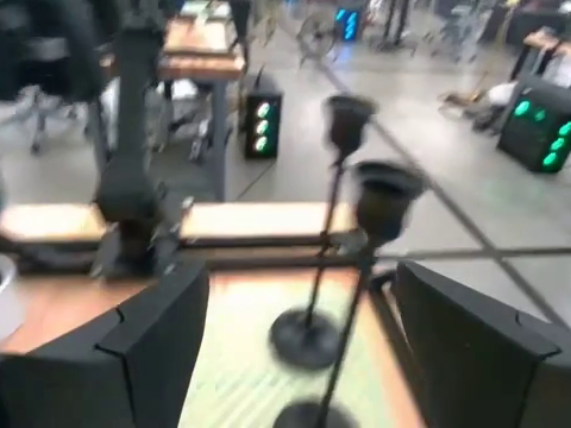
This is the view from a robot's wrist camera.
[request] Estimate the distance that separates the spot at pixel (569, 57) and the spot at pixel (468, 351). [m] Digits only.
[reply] 4.055
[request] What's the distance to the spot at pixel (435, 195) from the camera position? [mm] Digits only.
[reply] 2584
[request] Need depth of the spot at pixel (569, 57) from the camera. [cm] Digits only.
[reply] 318.3
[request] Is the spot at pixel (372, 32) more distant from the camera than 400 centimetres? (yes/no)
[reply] yes
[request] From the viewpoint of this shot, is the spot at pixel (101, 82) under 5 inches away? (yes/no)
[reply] no
